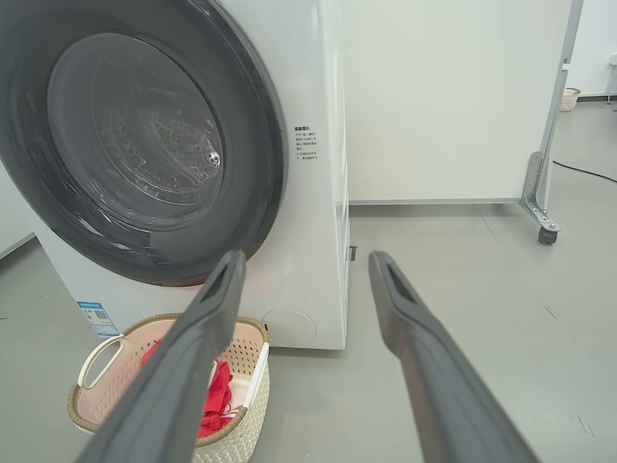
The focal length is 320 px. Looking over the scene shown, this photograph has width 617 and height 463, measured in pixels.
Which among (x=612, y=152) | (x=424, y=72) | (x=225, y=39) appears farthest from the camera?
(x=612, y=152)

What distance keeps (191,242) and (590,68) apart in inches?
129.30

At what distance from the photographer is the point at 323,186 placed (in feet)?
1.518

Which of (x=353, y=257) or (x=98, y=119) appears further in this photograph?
(x=353, y=257)

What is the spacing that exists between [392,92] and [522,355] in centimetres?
73.2

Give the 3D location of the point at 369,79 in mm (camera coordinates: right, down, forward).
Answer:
(169, -424, 920)

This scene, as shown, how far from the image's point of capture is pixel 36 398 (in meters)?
0.595

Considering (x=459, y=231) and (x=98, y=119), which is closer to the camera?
(x=98, y=119)

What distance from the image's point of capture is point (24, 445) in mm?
506

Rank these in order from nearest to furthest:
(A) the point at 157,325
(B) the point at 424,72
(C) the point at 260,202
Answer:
1. (C) the point at 260,202
2. (A) the point at 157,325
3. (B) the point at 424,72

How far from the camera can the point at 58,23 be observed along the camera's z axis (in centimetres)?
39.2

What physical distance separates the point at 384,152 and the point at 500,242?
0.445 m

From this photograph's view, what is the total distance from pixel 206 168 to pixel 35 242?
49.76 inches

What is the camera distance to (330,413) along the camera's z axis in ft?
1.770

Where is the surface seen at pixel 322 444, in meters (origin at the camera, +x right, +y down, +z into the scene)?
(0.024, 0.347, 0.493)

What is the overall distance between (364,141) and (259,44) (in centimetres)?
66.5

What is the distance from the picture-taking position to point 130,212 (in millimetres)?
552

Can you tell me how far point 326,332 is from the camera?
23.84 inches

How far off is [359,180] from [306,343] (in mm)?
623

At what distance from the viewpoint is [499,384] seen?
22.18 inches

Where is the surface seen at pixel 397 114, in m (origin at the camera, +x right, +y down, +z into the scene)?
(0.256, -0.341, 0.955)

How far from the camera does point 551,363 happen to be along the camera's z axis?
0.593m

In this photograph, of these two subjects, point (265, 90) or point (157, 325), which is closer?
point (265, 90)
